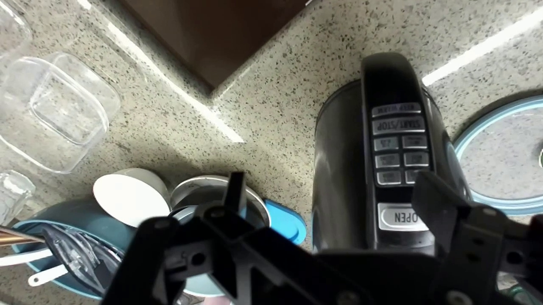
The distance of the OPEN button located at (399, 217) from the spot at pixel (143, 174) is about 41.9 cm.
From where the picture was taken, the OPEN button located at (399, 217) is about 18.4 cm away.
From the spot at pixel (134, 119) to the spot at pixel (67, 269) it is 34.4 cm.
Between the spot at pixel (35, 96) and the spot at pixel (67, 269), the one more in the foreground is the spot at pixel (35, 96).
